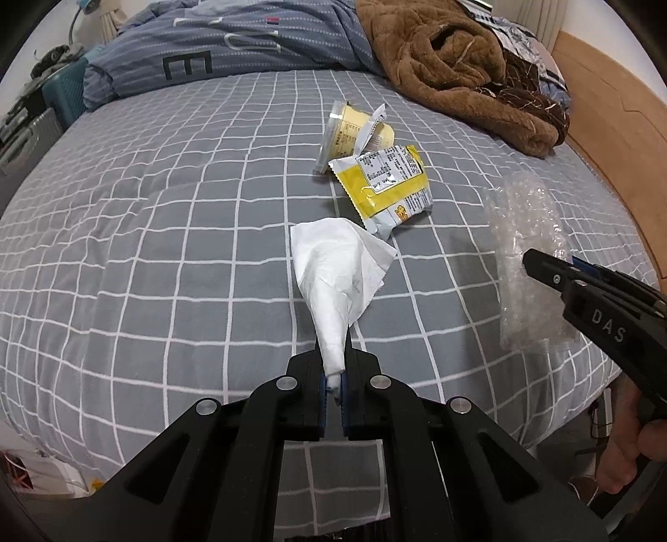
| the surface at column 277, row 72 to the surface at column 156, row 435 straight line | 0.794 m |
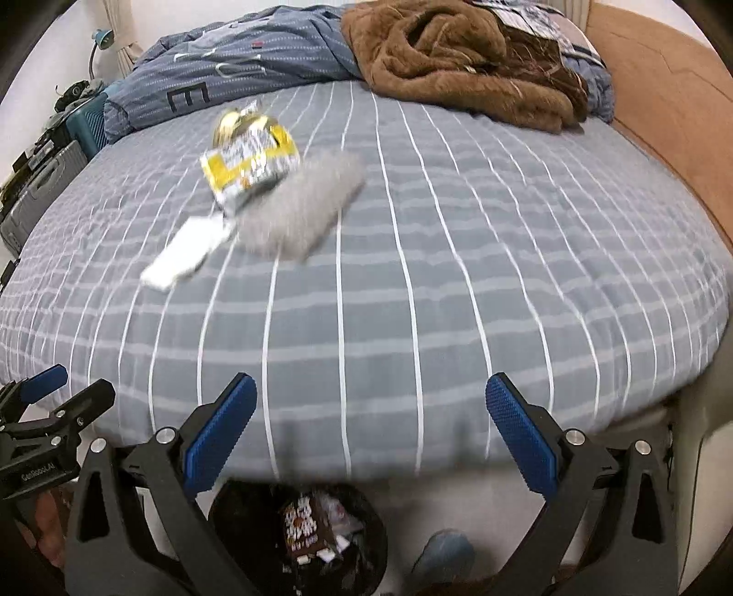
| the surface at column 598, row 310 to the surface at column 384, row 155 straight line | 0.299 m |
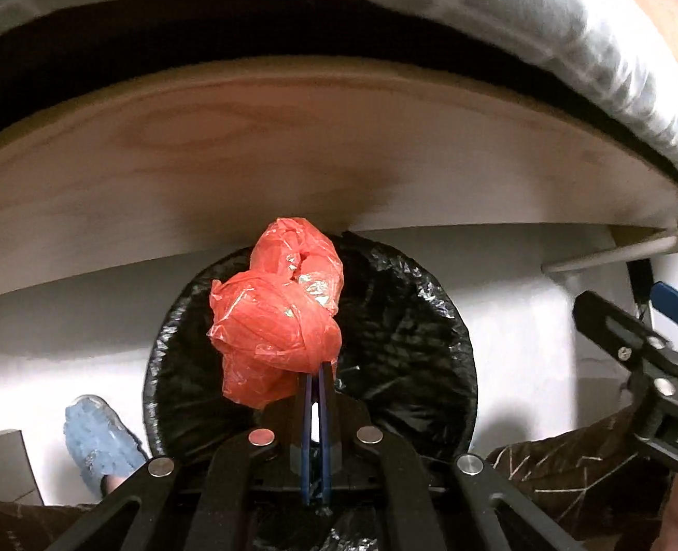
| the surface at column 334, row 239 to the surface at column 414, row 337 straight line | 0.129 m |
